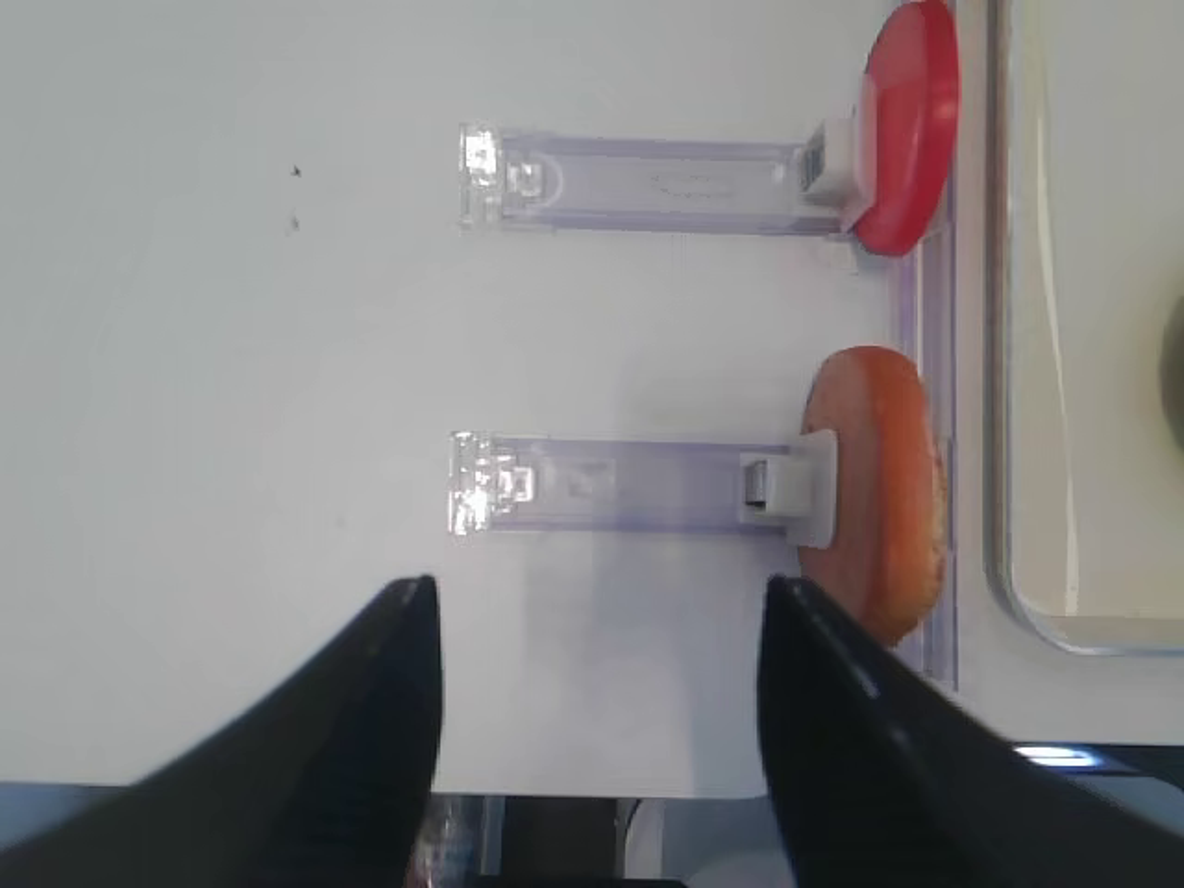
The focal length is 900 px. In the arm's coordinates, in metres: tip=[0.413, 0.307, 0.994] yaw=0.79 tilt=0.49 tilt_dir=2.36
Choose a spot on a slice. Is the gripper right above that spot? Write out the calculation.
Slice: at (881, 568)
Spot straight below the gripper: (592, 545)
Offset right in the image ≈ 0.079 m
Offset up in the image ≈ -0.003 m
Image right, in the arm's axes = (cos(yaw), sin(yaw)) = (cos(0.79), sin(0.79)) = (0.704, 0.710)
Image up, in the arm's axes = (-sin(yaw), cos(yaw)) = (-0.710, 0.704)
Move = offset right × image right + offset up × image up = 0.079 × (0.704, 0.710) + (-0.003) × (-0.710, 0.704) = (0.058, 0.054) m
Goal = tip + move = (0.413, 0.307) + (0.058, 0.054) = (0.471, 0.361) m
Length of the move = √(0.058² + 0.054²) = 0.079 m
Lined up (within 0.02 m)? 0.079 ≥ 0.02, so no
